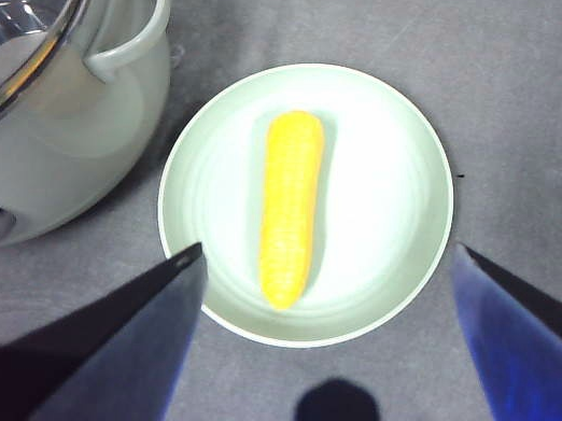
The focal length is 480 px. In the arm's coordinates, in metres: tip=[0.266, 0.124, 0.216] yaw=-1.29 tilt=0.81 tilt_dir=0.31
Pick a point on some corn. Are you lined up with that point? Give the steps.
Corn: pixel (290, 206)
Spot straight below the gripper: (334, 331)
Gap right in the picture ≈ -0.029 m
Gap up in the picture ≈ 0.073 m
Picture right, in the arm's axes = (cos(yaw), sin(yaw)) = (cos(-1.29), sin(-1.29)) = (0.277, -0.961)
Picture up, in the arm's axes = (-sin(yaw), cos(yaw)) = (0.961, 0.277)
Move = gap right × picture right + gap up × picture up = -0.029 × (0.277, -0.961) + 0.073 × (0.961, 0.277) = (0.062, 0.048) m
Target = tip + move = (0.266, 0.124) + (0.062, 0.048) = (0.328, 0.172) m
Length of the move = √(0.062² + 0.048²) = 0.078 m
Lined up (within 0.02 m)? 0.078 ≥ 0.02, so no
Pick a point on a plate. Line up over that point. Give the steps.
Plate: pixel (419, 174)
Spot straight below the gripper: (334, 331)
Gap right in the picture ≈ 0.060 m
Gap up in the picture ≈ 0.107 m
Picture right, in the arm's axes = (cos(yaw), sin(yaw)) = (cos(-1.29), sin(-1.29)) = (0.277, -0.961)
Picture up, in the arm's axes = (-sin(yaw), cos(yaw)) = (0.961, 0.277)
Move = gap right × picture right + gap up × picture up = 0.060 × (0.277, -0.961) + 0.107 × (0.961, 0.277) = (0.119, -0.028) m
Target = tip + move = (0.266, 0.124) + (0.119, -0.028) = (0.385, 0.096) m
Length of the move = √(0.119² + (-0.028)²) = 0.122 m
Lined up before moving (within 0.02 m)? 0.122 ≥ 0.02, so no
